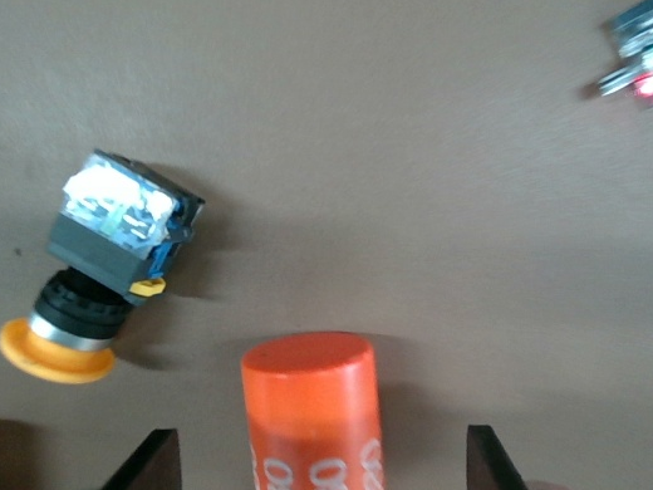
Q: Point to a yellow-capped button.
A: 102,261
